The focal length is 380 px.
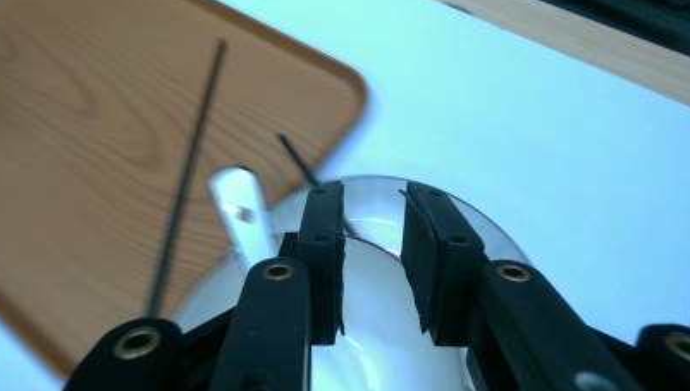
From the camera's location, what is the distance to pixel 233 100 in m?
0.28

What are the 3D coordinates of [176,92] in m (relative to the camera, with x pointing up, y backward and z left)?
(0.080, -0.287, 0.130)

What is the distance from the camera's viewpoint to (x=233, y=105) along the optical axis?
0.923ft

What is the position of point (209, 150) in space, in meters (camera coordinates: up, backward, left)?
(0.031, -0.262, 0.096)

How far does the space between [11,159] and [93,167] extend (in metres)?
0.06

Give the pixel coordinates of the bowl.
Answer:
(486, 229)

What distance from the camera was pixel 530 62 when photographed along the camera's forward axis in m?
0.31

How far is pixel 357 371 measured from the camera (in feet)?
0.58

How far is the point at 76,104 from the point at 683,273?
0.43m

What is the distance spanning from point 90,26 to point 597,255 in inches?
17.05

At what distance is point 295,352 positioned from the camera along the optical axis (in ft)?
0.17

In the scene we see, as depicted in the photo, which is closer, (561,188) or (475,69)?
(561,188)

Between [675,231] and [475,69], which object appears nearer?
[675,231]

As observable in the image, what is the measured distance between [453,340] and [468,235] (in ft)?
0.08

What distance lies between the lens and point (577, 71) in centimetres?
30.9

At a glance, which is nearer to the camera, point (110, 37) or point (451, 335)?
point (451, 335)

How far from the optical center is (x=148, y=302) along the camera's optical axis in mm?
212

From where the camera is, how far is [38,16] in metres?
0.33
